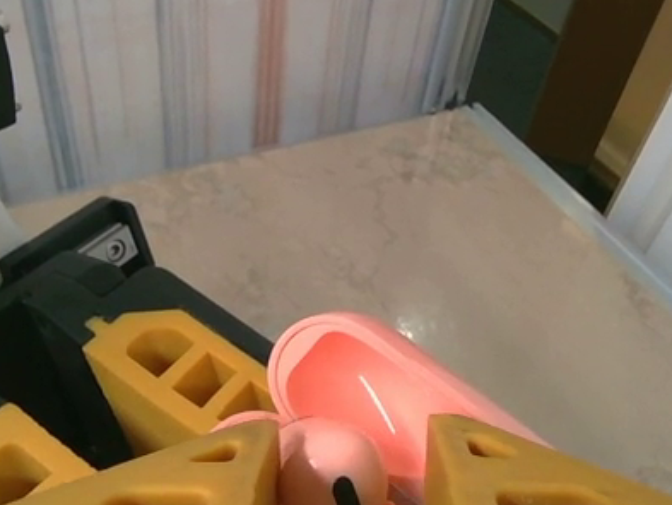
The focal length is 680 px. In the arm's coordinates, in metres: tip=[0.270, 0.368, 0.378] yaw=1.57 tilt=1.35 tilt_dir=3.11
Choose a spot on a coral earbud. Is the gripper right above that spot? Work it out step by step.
Coral earbud: pixel (336, 480)
Where the gripper would land: (354, 447)
Gap right in the picture ~ -0.003 m
Gap up in the picture ~ -0.007 m
Picture right, in the arm's axes = (cos(yaw), sin(yaw)) = (cos(1.57), sin(1.57)) = (0.001, 1.000)
Picture up, in the arm's axes = (-sin(yaw), cos(yaw)) = (-1.000, 0.001)
Move = gap right * picture right + gap up * picture up = -0.003 * (0.001, 1.000) + (-0.007) * (-1.000, 0.001) = (0.007, -0.003) m
New position = tip + move = (0.270, 0.368) + (0.007, -0.003) = (0.277, 0.365) m
Length of the move = sqrt(0.007**2 + (-0.003)**2) = 0.008 m
Lined up (within 0.02 m)? 0.008 < 0.02, so yes
